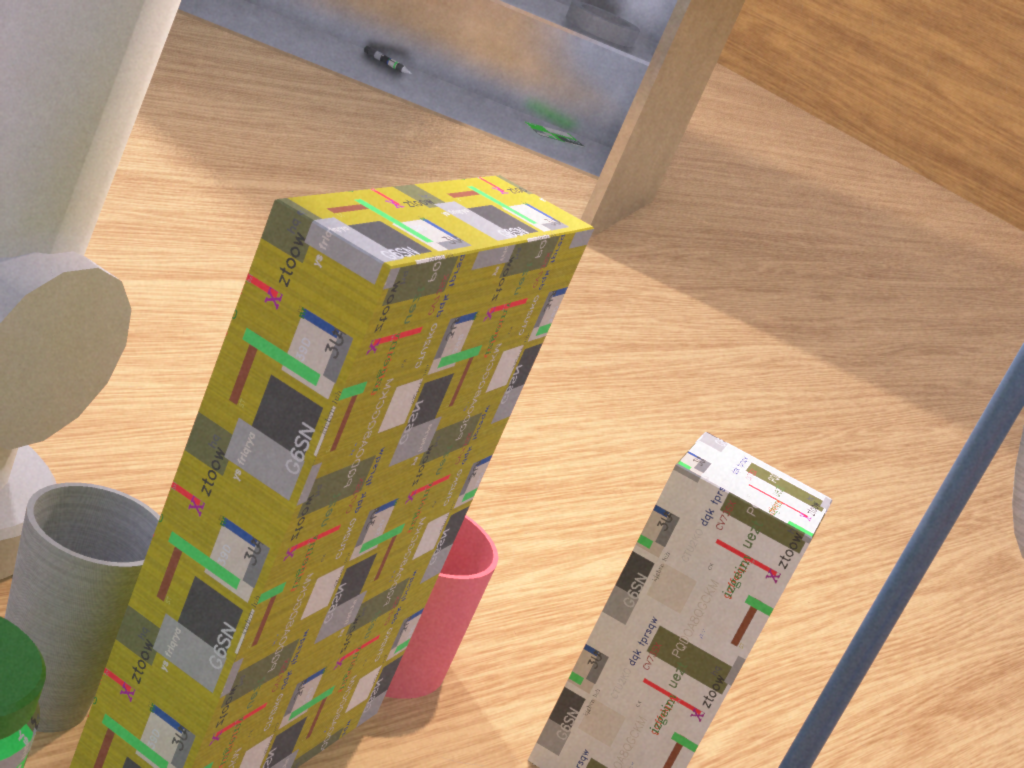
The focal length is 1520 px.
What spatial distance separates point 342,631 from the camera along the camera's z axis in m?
0.72

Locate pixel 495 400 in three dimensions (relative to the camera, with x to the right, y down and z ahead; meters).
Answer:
(-0.008, 0.008, 0.731)

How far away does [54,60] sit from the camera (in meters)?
0.70

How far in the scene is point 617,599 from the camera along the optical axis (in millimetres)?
805

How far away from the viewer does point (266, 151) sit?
1664 mm

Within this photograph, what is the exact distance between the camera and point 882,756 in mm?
1011

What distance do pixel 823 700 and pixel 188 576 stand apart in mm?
354

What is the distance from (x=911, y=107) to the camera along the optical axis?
3493 millimetres

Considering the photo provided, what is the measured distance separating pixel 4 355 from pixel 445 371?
0.736 ft

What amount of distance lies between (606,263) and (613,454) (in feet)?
1.81

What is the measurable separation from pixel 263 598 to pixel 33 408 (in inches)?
8.59

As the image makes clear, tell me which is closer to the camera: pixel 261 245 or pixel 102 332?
pixel 261 245

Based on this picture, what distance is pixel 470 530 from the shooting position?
890mm

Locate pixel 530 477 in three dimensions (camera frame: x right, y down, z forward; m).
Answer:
(0.014, 0.073, 1.183)

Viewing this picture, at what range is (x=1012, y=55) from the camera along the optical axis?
3338mm

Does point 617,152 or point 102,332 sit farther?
point 617,152

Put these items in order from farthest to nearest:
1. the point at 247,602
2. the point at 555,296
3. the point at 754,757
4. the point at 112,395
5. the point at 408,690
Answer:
the point at 112,395 → the point at 754,757 → the point at 408,690 → the point at 555,296 → the point at 247,602
